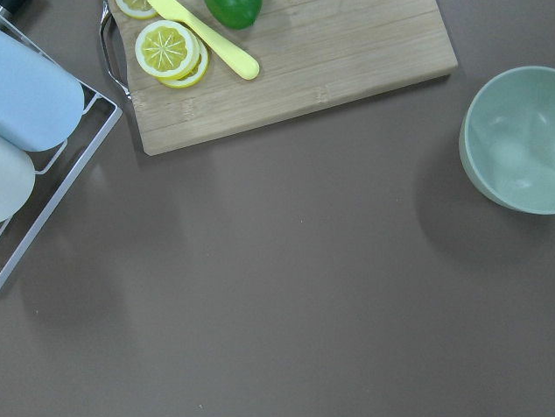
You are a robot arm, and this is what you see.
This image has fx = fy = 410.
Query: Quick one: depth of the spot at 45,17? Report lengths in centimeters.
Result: 43.8 centimeters
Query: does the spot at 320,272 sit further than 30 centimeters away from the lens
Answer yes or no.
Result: Yes
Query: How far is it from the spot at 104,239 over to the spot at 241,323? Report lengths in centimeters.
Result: 16.0 centimeters
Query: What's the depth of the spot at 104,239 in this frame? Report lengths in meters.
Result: 0.407 meters
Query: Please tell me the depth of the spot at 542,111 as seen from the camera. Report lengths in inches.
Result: 15.8 inches
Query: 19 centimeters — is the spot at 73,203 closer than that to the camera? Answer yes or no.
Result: No
